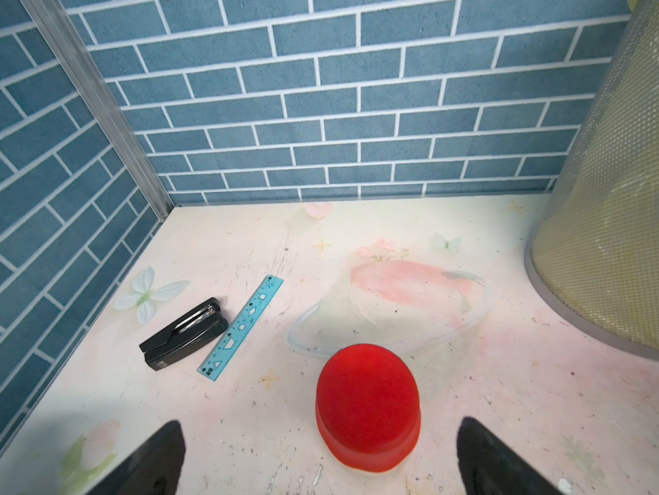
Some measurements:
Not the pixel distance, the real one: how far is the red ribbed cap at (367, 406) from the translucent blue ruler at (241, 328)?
241 mm
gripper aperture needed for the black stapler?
45 mm
